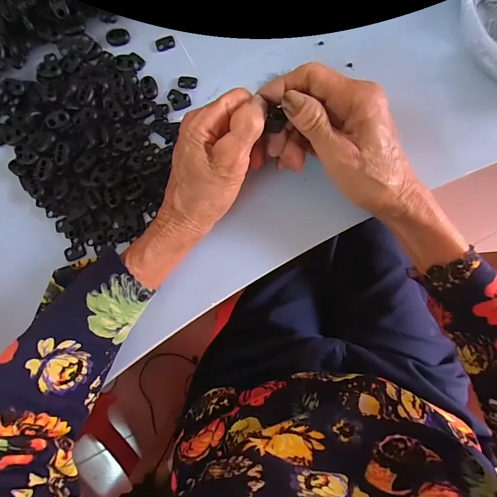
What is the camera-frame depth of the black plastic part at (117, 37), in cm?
30.1
